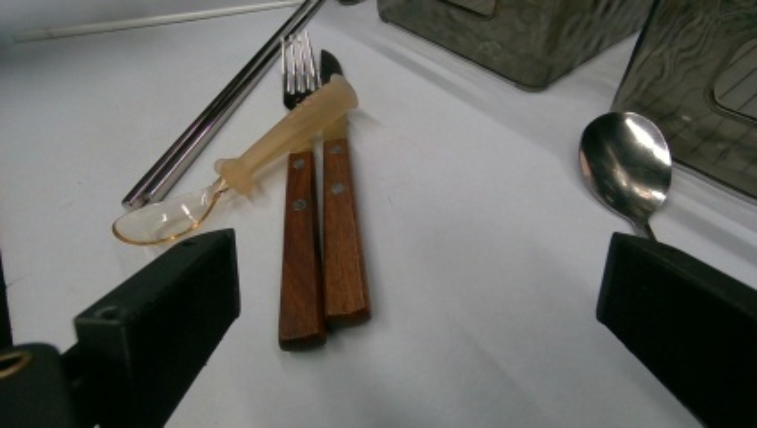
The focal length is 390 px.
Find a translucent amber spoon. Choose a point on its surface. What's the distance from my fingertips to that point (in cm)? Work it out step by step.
Where the fingertips would meet: at (408, 236), depth ≈ 11.2 cm
Translucent amber spoon: at (161, 222), depth ≈ 17.0 cm
Ahead = object depth − fingertip depth = 17.0 − 11.2 = 5.8 cm
Right of the fingertips ≈ -10.4 cm
Down from the fingertips ≈ -0.3 cm
Distance = √(ahead² + right² + down²) = √(5.8² + (-10.4)² + (-0.3)²) = 11.9 cm
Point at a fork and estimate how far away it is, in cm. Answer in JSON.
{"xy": [300, 309], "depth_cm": 13.6}
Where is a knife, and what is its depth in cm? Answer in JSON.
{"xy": [345, 280], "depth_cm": 14.0}
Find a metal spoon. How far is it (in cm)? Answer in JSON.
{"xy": [623, 154], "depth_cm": 16.3}
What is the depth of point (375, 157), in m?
0.20
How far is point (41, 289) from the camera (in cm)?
16.5
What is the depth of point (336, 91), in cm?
19.8
